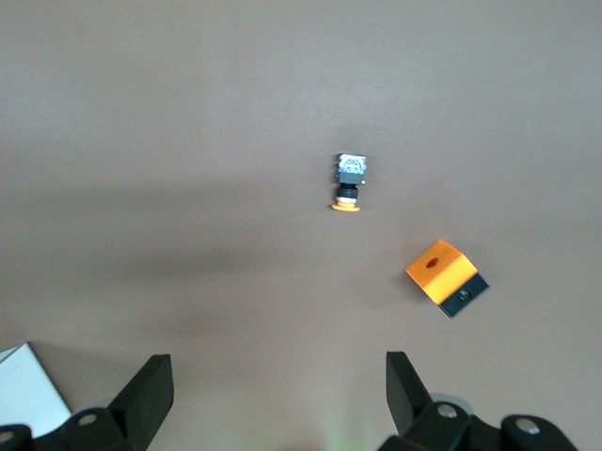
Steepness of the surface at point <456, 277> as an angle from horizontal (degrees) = 1°
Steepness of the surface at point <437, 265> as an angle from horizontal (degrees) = 88°
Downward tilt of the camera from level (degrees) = 75°
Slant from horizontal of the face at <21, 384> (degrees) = 89°
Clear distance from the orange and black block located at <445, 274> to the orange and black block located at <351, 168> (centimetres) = 12 centimeters
